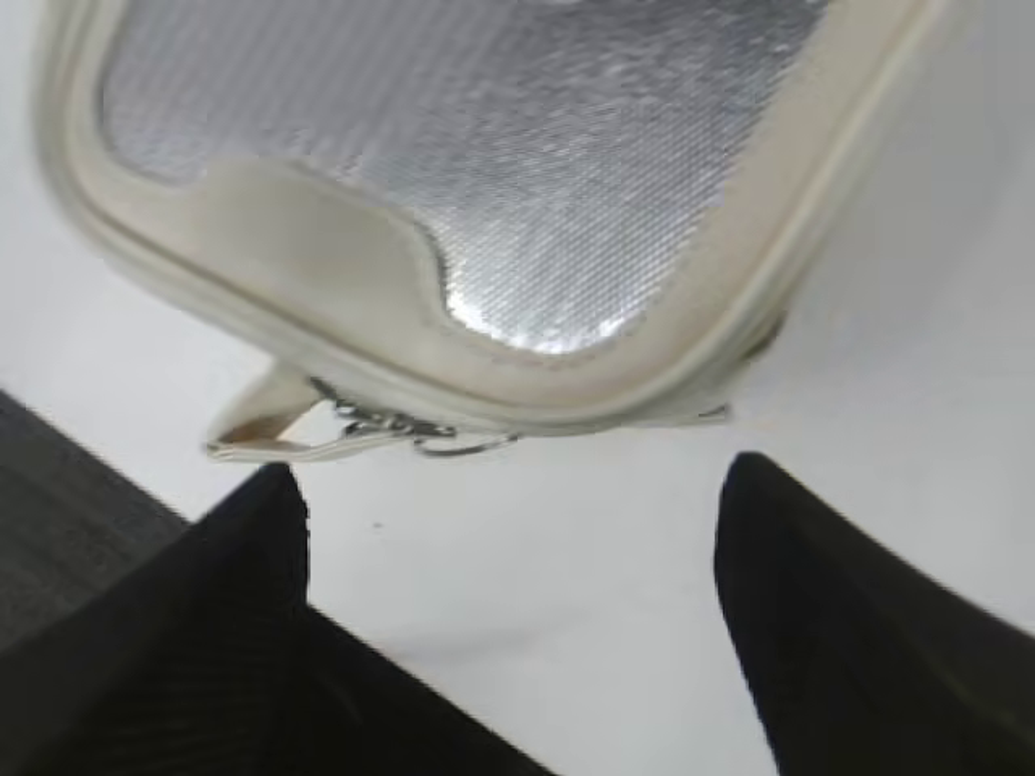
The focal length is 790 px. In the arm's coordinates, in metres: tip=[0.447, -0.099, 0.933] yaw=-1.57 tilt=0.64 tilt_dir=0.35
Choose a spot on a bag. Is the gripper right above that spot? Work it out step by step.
Bag: at (502, 219)
Going straight down, the gripper lands at: (619, 507)
Offset right in the image ≈ -0.004 m
Offset up in the image ≈ 0.053 m
Image right, in the arm's axes = (cos(yaw), sin(yaw)) = (cos(-1.57), sin(-1.57)) = (0.001, -1.000)
Image up, in the arm's axes = (-sin(yaw), cos(yaw)) = (1.000, 0.001)
Move = offset right · image right + offset up · image up = -0.004 · (0.001, -1.000) + 0.053 · (1.000, 0.001) = (0.053, 0.004) m
Goal = tip + move = (0.447, -0.099) + (0.053, 0.004) = (0.500, -0.095) m
Length of the move = √(0.053² + 0.004²) = 0.053 m
Lined up (within 0.02 m)? 0.053 ≥ 0.02, so no
